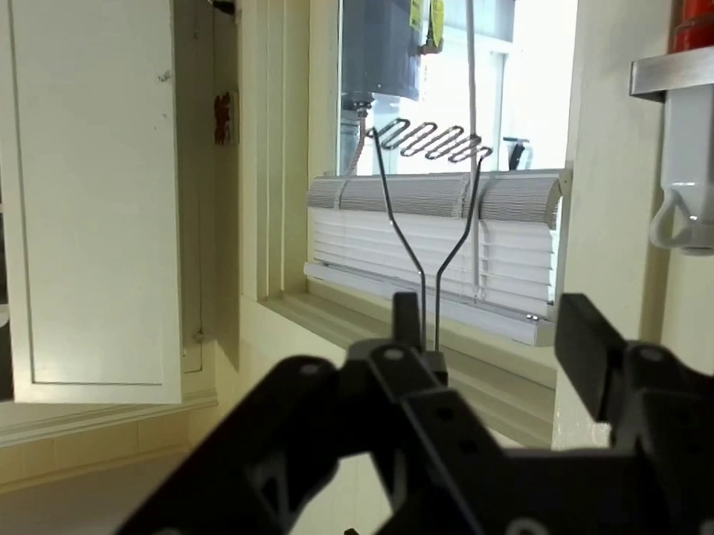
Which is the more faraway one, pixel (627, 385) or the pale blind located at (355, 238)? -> the pale blind located at (355, 238)
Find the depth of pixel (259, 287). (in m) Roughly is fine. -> 1.32 metres
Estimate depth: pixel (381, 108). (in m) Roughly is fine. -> 1.64 metres
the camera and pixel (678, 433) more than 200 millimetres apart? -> no
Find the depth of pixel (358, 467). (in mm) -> 968 millimetres
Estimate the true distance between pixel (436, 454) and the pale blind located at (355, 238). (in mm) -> 1007 millimetres
